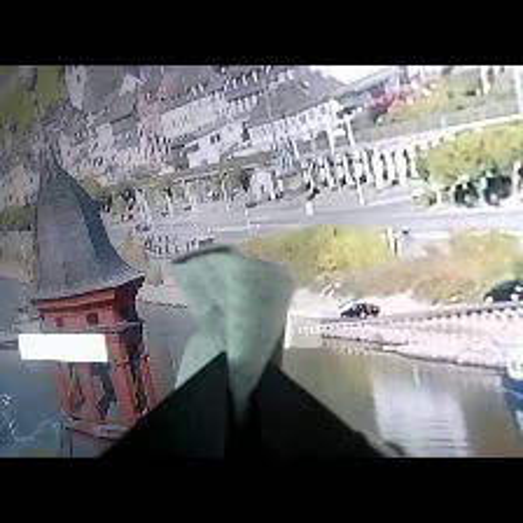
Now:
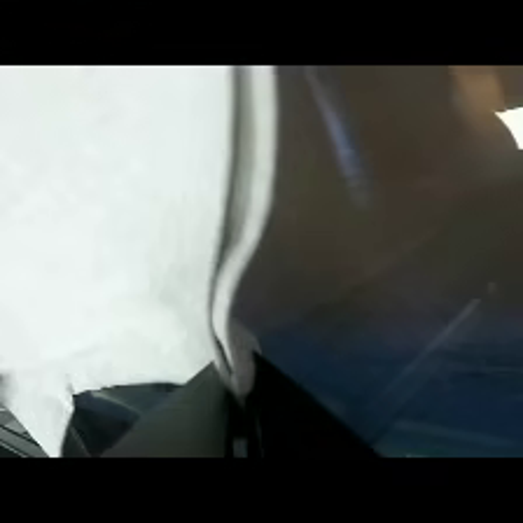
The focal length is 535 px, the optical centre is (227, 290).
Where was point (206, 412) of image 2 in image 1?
on the gripper
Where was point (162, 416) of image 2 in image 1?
on the gripper
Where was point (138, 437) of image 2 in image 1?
on the gripper
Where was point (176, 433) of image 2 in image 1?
on the gripper
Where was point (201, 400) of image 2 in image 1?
on the gripper
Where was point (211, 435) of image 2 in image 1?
on the gripper
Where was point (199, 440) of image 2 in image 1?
on the gripper
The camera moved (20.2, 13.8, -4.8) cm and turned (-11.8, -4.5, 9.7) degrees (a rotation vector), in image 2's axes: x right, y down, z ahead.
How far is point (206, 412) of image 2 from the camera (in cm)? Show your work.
Same point in image 1: it moves with the camera, so can't triangulate
Estimated depth ≈ 14.0 cm
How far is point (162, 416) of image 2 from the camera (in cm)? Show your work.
Same point in image 1: it moves with the camera, so can't triangulate
Estimated depth ≈ 13.8 cm
